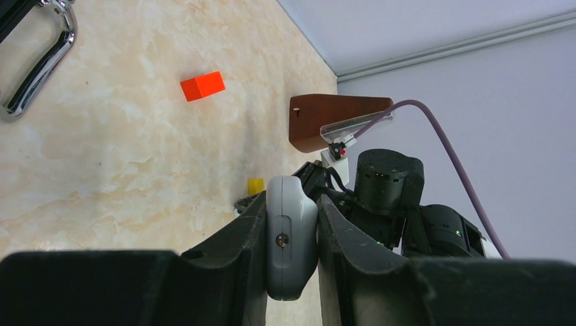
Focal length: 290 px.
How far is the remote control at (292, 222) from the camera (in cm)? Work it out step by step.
True size ~ 4.8 cm
Edges: (292, 176), (292, 300)
Size in pixels = 300 - 176 = 124 px
Depth = focal length * true size / size in pixels = 290 * 4.8 / 124 = 11.2 cm
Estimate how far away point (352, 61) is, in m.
0.902
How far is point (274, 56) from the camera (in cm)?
57.8
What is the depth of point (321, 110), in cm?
58.1
